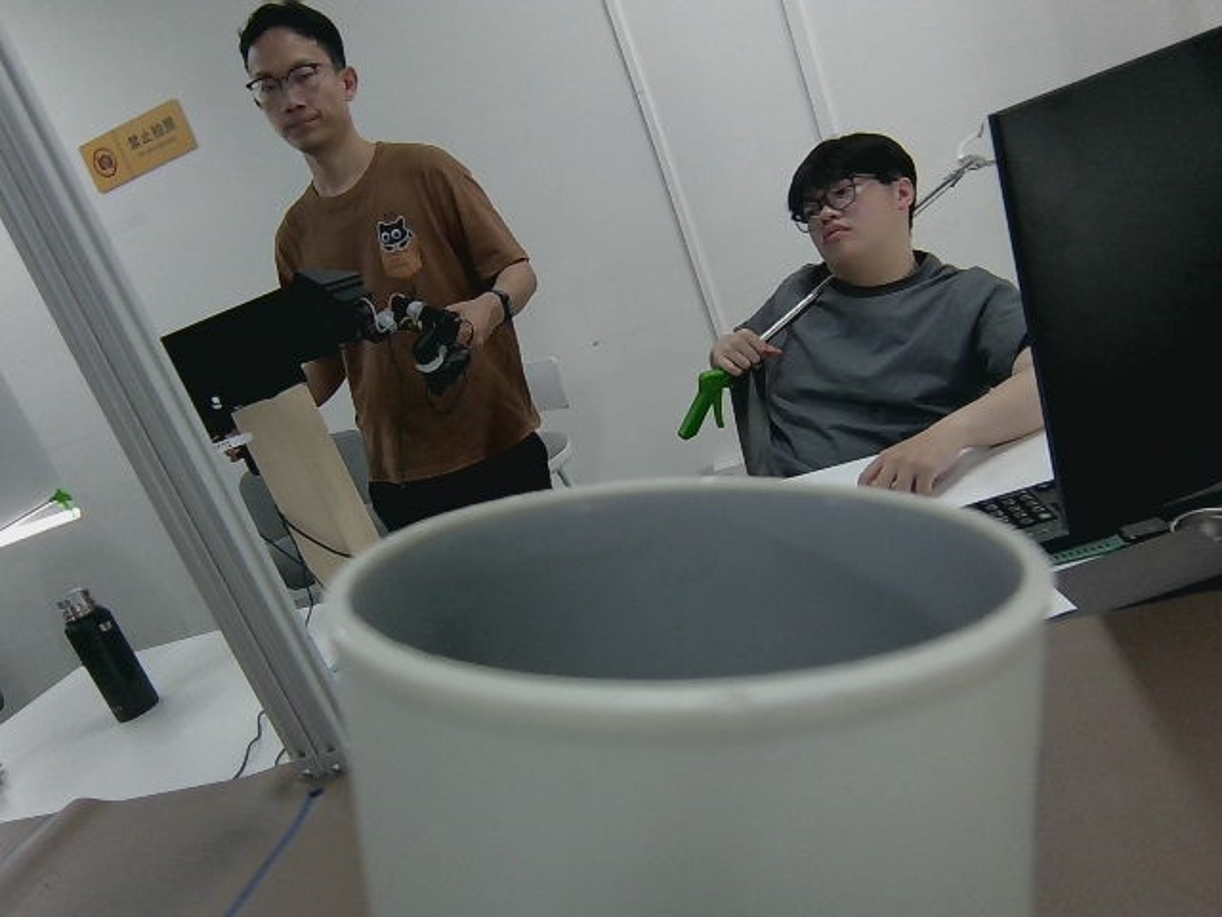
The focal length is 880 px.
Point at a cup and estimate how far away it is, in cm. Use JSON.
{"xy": [715, 696], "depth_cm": 7.0}
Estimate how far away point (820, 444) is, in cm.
146.9
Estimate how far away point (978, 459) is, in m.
1.172
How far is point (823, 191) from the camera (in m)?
1.489
